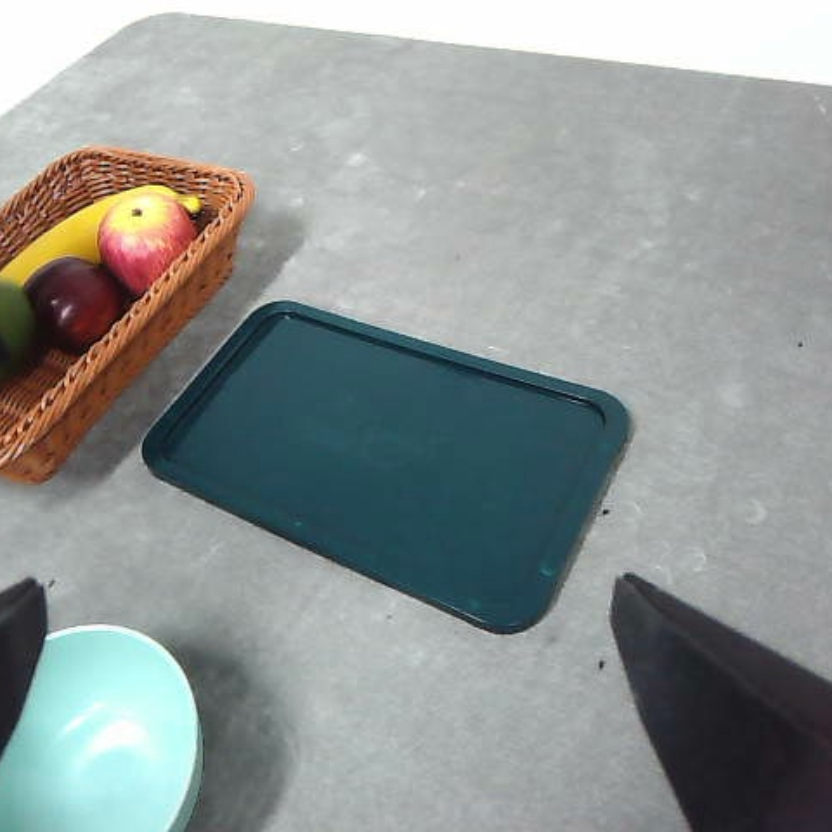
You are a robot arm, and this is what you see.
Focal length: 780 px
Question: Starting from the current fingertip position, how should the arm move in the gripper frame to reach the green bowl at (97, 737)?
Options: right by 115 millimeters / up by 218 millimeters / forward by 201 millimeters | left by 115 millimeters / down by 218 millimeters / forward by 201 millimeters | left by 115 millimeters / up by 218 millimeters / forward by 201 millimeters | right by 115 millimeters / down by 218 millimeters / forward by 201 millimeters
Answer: left by 115 millimeters / down by 218 millimeters / forward by 201 millimeters

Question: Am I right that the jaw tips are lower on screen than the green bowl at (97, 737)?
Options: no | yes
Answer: no

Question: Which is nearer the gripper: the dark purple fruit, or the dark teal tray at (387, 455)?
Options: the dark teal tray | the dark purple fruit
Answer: the dark teal tray

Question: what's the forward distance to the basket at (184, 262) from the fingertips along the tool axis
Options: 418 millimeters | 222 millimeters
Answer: 418 millimeters

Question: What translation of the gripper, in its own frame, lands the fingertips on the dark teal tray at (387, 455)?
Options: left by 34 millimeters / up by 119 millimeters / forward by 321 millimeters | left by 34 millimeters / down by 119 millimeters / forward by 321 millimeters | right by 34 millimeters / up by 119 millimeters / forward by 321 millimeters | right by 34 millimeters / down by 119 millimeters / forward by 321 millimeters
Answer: right by 34 millimeters / down by 119 millimeters / forward by 321 millimeters

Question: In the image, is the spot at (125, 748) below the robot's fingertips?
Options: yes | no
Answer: yes

